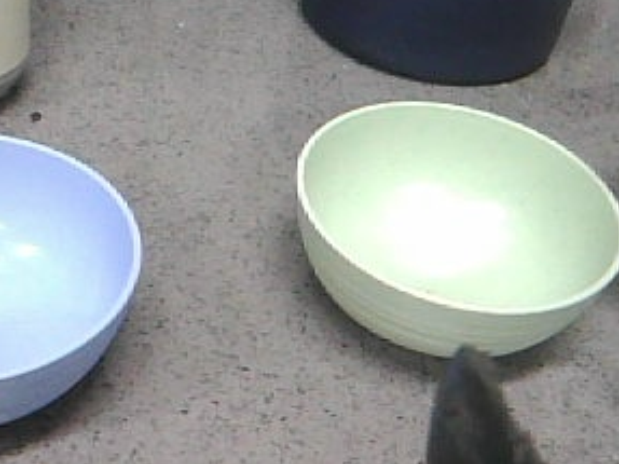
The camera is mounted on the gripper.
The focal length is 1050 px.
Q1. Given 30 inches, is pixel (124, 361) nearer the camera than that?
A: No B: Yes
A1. B

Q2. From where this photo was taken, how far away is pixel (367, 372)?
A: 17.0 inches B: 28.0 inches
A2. A

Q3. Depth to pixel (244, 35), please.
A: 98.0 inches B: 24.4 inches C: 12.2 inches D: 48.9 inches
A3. B

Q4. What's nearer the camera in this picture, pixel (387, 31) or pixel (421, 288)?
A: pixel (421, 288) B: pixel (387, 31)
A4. A

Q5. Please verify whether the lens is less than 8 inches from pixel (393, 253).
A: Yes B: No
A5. B

